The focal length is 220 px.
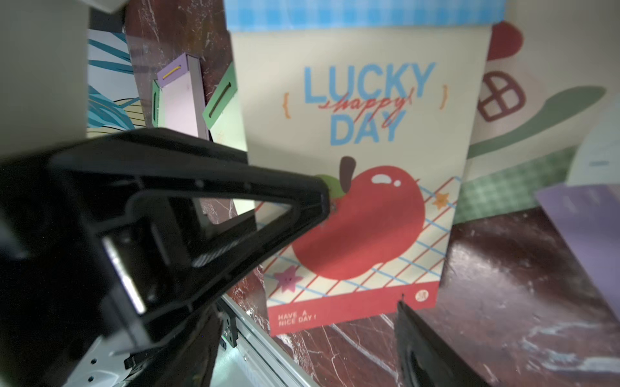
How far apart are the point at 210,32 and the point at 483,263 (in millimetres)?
350

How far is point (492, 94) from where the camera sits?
0.109 meters

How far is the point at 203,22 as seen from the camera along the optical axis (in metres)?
0.280

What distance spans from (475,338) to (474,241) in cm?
6.4

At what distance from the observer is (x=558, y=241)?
10.6 centimetres

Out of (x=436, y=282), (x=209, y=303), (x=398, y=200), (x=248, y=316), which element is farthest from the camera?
(x=248, y=316)

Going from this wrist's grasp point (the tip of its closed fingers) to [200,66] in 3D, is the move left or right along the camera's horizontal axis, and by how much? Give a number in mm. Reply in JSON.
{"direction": "left", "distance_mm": 145}

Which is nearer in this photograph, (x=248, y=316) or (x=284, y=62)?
(x=284, y=62)

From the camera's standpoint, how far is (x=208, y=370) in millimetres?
85

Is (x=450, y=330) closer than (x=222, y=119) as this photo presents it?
Yes

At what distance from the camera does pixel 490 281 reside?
0.130 metres

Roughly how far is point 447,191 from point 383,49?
0.081 metres

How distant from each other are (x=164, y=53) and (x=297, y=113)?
43.9cm

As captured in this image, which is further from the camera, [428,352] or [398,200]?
[398,200]

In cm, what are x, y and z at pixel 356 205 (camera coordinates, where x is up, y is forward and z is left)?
(-0.8, 11.7, -2.8)

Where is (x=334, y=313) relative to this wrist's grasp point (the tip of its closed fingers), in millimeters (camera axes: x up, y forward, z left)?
(-19, 37, -18)

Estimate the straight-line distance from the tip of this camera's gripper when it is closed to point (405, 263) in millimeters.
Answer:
74

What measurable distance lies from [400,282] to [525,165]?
88 millimetres

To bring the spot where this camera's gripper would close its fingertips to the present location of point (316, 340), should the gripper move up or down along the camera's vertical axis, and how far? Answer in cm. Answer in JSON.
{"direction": "down", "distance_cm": 12.2}

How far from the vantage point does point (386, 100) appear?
9.4 cm

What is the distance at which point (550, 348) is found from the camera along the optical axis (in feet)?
0.387

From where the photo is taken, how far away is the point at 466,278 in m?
0.139

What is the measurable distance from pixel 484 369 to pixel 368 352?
97 mm

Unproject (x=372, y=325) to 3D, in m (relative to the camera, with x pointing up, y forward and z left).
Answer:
(-0.117, 0.202, -0.063)

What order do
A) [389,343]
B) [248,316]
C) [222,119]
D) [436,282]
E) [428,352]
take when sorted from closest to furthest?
[428,352]
[436,282]
[389,343]
[222,119]
[248,316]

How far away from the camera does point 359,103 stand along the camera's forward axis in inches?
3.66

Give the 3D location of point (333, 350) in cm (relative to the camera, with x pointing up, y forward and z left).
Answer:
(-17.3, 25.1, -3.3)
